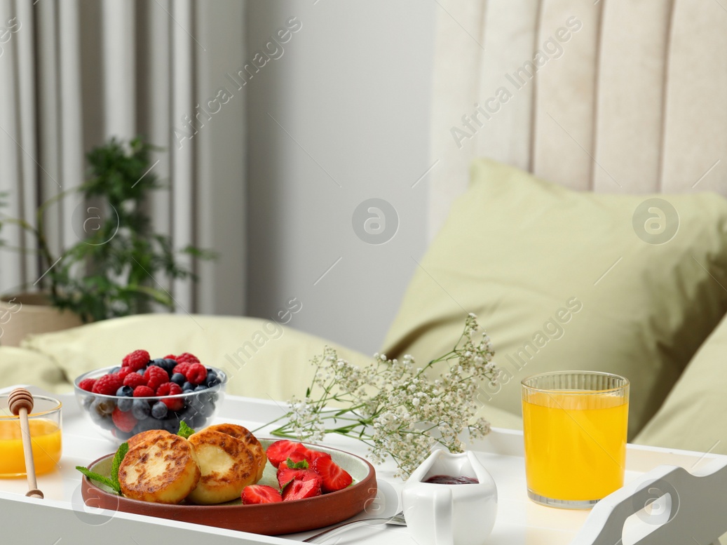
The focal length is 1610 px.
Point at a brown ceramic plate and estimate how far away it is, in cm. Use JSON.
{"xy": [254, 515], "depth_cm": 110.7}
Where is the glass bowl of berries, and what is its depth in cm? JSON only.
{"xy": [151, 393], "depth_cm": 131.3}
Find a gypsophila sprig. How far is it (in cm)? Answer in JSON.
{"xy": [397, 401], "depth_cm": 123.3}
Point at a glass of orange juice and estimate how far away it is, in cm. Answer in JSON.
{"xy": [575, 436], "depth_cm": 116.3}
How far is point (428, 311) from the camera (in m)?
1.79
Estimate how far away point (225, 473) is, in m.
1.15
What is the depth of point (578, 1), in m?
1.91
